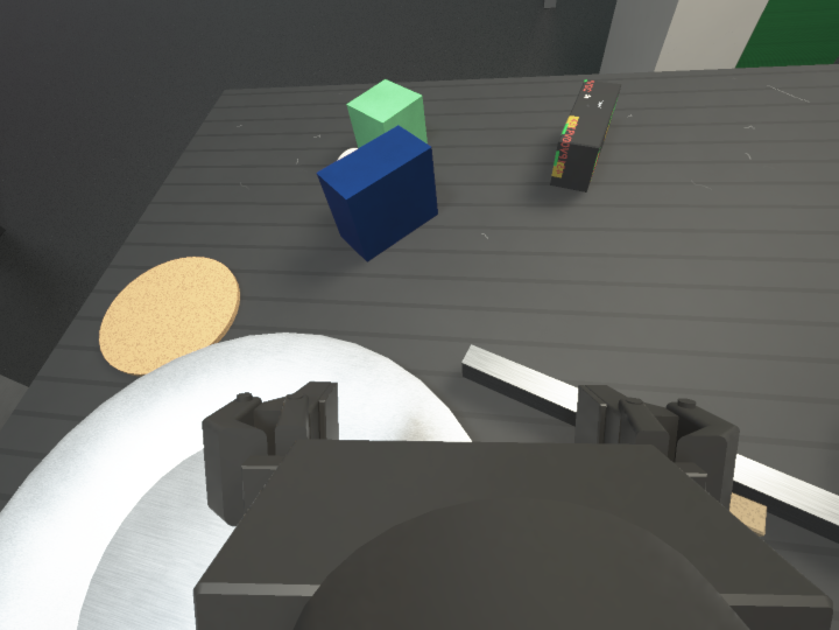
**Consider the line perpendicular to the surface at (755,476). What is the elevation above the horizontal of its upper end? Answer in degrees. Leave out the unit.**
90

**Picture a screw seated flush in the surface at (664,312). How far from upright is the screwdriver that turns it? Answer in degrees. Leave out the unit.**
0

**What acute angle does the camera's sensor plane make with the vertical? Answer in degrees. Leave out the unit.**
57

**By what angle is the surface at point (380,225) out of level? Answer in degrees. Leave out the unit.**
90

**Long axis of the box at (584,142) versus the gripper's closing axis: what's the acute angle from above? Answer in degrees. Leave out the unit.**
67

